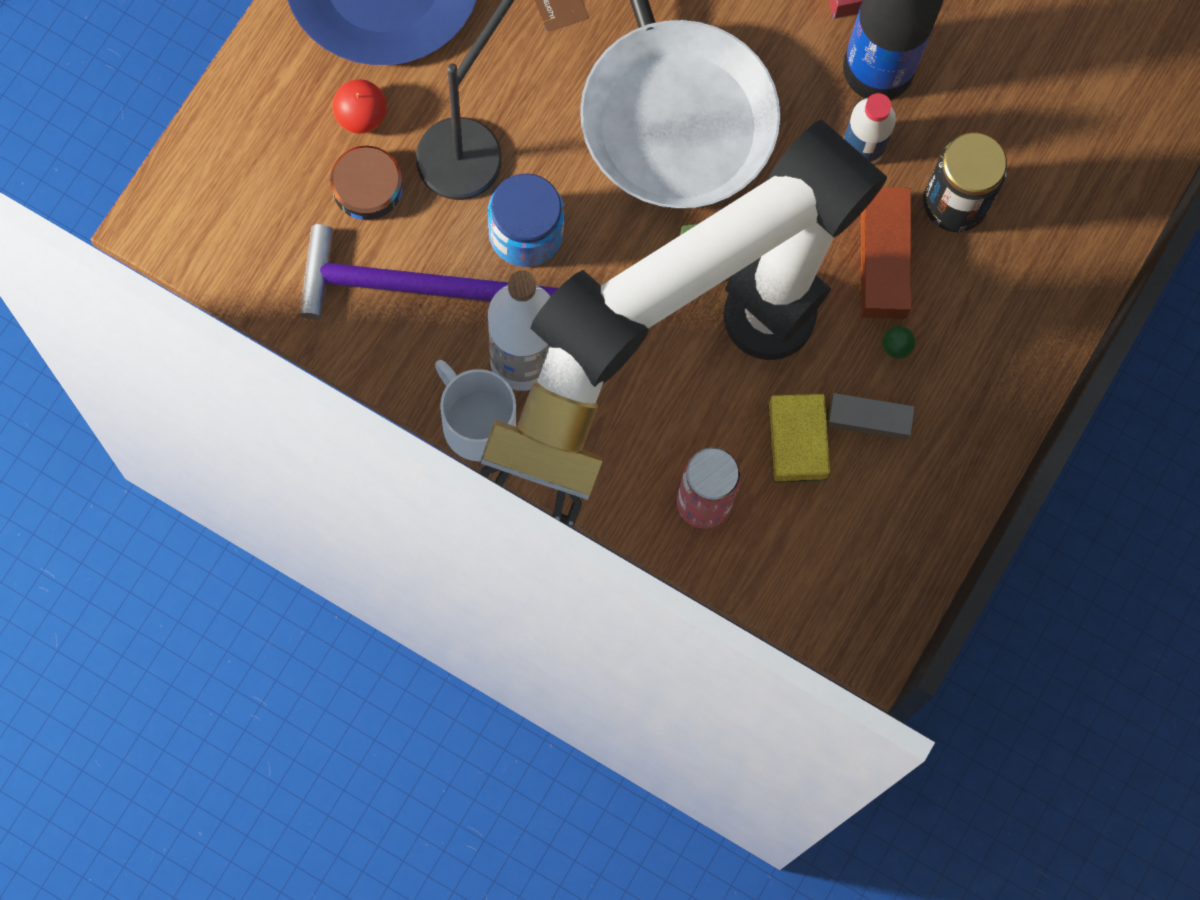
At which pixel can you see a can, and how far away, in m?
(366, 182), 2.999 m

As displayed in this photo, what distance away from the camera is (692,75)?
307.6 centimetres

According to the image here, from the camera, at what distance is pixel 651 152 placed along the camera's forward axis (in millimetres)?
3051

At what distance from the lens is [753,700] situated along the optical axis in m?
2.539

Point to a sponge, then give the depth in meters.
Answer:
(799, 438), 2.939 meters

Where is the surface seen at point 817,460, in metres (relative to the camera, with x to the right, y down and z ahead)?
(0.253, 0.012, 2.933)

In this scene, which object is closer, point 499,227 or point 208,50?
point 499,227

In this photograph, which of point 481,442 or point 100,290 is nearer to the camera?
point 100,290

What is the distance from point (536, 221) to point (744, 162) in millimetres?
290

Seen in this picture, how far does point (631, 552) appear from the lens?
9.638ft

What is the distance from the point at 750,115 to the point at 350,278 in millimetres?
527

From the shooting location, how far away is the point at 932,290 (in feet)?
9.922

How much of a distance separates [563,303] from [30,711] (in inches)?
57.93

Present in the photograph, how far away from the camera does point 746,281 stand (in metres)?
2.871

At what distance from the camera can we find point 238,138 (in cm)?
304.4

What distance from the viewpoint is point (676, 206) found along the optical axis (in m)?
2.992

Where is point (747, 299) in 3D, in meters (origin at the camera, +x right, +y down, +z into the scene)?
(0.169, -0.172, 2.882)

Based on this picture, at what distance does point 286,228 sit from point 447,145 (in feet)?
0.715
